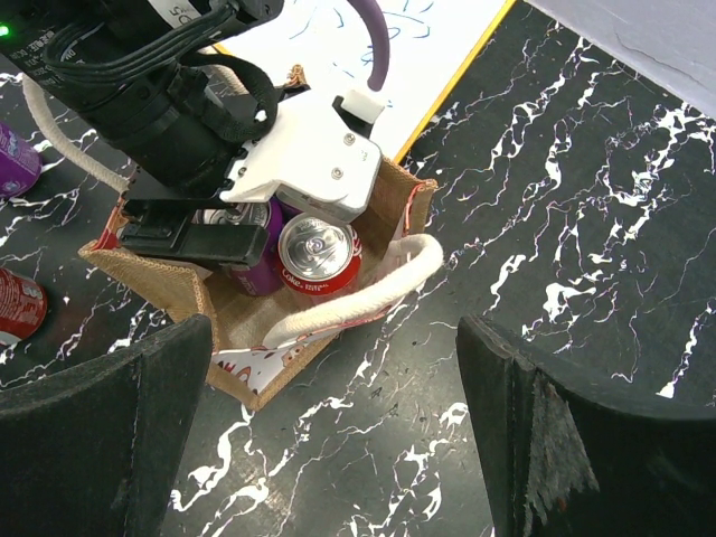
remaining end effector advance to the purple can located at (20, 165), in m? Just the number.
0.273
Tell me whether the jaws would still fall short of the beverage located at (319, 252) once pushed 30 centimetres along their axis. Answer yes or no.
No
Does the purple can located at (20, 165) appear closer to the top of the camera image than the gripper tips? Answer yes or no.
Yes
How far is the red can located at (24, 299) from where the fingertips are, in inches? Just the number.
14.4
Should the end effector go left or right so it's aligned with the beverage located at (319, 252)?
left
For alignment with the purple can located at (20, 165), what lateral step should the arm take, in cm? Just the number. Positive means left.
+31.6
